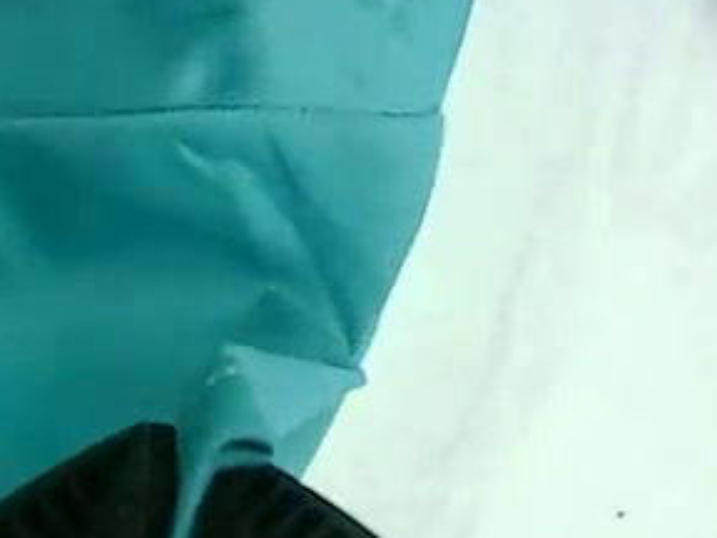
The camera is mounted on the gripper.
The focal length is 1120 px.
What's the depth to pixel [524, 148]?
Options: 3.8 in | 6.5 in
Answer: 6.5 in
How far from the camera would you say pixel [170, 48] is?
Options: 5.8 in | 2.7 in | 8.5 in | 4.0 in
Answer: 5.8 in
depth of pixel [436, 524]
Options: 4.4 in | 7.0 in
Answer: 7.0 in
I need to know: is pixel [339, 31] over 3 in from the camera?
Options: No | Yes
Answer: Yes
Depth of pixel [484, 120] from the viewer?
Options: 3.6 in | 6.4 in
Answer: 6.4 in
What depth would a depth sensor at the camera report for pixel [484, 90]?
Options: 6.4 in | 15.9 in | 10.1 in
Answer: 6.4 in
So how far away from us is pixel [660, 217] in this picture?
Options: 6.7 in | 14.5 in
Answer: 6.7 in
